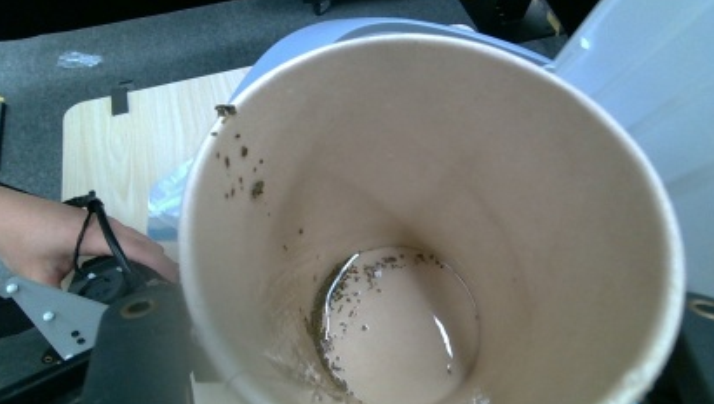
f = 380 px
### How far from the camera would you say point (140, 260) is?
312 millimetres

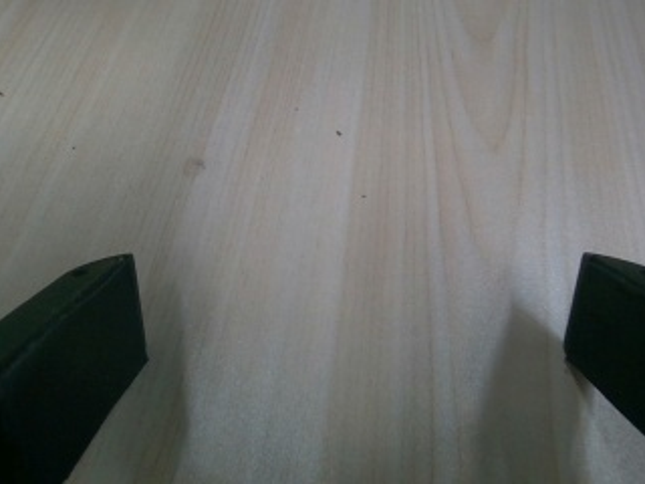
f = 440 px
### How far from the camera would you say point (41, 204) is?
112 millimetres

